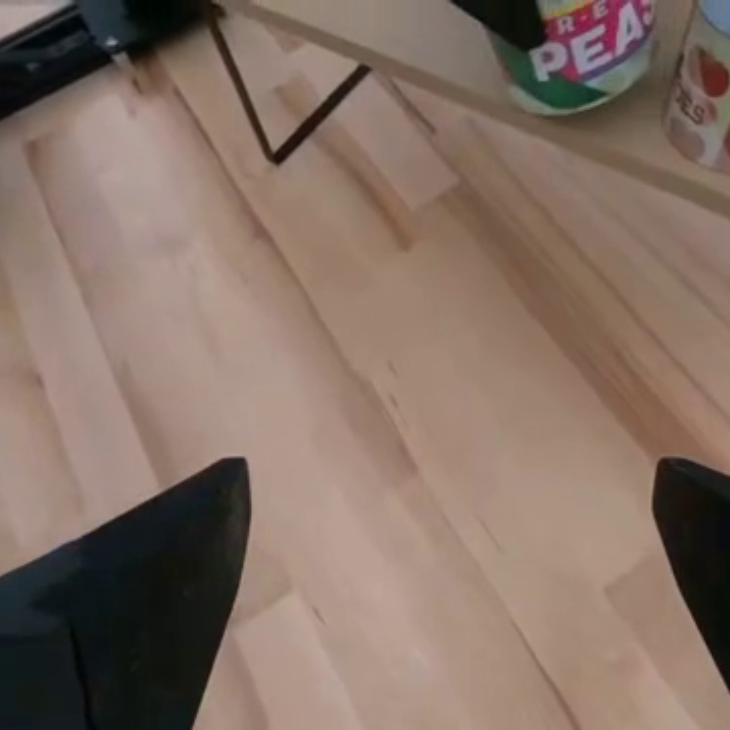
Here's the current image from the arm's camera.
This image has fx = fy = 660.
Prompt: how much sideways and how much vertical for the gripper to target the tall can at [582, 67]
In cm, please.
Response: 5.8 cm to the right and 7.5 cm up

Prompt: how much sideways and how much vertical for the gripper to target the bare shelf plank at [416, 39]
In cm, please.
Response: 0.4 cm to the left and 9.3 cm up

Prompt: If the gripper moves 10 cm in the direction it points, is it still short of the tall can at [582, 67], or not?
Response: Yes

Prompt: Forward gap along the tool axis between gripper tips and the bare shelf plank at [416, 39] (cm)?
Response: About 26.2 cm

